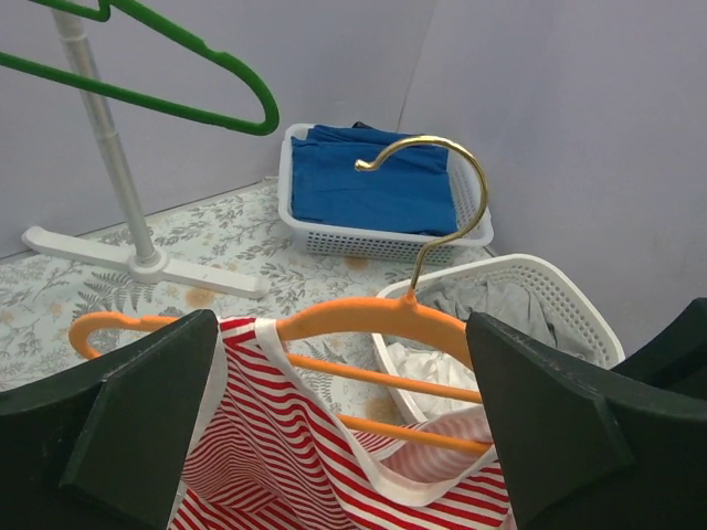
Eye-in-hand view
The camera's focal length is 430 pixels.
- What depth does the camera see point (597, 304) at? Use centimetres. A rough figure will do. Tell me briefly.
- I'd say 74 cm.
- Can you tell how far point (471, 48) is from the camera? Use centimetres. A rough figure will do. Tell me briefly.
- Maybe 77 cm.
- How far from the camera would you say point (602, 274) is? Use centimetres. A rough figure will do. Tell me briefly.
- Maybe 72 cm.
